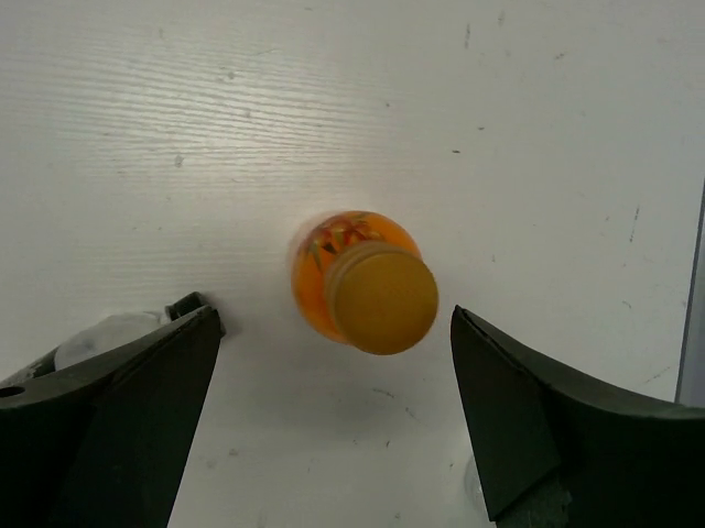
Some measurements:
How far do I shift left or right to line up with the orange bottle, in inches? Leave out the unit. Use signs: + is right. Answer: 0.4
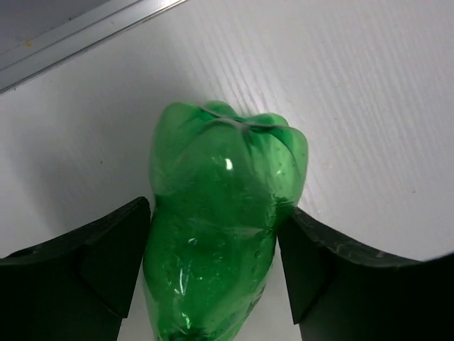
How far do I shift left or right to line up with the green bottle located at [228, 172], in inches? Leave out the unit. Count right as positive. Answer: 0.3
